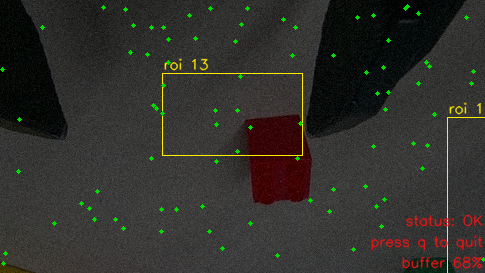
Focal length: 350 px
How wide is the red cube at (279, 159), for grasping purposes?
2.8 cm
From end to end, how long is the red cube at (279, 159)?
4.3 cm
